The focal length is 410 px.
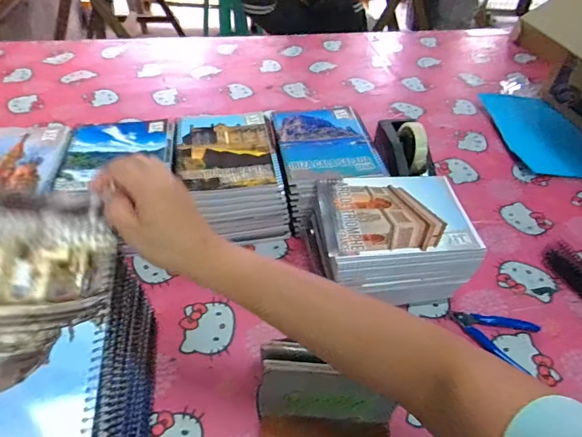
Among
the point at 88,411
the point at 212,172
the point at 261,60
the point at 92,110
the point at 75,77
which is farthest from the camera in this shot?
the point at 261,60

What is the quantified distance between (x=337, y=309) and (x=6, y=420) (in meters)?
0.232

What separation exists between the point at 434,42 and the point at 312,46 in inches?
15.70

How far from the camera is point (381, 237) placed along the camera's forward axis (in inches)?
21.25

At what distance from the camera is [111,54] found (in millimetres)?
1131

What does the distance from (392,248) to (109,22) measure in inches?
86.87

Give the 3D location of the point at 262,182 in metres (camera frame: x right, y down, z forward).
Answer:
(-0.041, -0.053, 0.604)

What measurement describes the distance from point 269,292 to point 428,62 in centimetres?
108.9

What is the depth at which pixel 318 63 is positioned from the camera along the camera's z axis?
112.8cm

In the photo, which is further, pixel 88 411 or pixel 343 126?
pixel 343 126

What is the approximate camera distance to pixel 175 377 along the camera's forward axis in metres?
0.520

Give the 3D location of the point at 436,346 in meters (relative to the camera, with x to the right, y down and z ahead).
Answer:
(0.112, 0.098, 0.315)

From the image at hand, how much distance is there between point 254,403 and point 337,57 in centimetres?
99.3

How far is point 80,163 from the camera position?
0.620 m

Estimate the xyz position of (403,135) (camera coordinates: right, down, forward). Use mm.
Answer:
(199, -146, 725)

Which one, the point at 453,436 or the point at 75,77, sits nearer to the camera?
the point at 453,436

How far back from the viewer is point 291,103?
101.5 cm

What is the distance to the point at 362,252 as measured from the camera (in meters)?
0.522

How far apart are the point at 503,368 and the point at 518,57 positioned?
1259 mm

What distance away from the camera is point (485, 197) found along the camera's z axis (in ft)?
2.576

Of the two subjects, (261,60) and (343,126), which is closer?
(343,126)

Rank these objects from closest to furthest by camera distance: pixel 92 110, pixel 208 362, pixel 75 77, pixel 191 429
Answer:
pixel 191 429 → pixel 208 362 → pixel 92 110 → pixel 75 77

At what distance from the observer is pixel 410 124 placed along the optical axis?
0.732 metres
